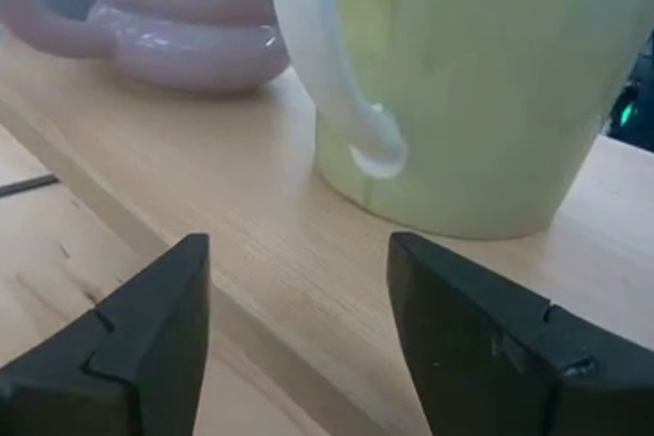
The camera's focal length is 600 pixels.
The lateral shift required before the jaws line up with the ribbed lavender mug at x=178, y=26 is 0.035 m to the left.
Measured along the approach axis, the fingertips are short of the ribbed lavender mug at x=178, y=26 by 0.129 m.
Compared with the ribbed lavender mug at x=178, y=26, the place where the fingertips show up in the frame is lower.
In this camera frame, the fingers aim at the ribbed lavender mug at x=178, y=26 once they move up.
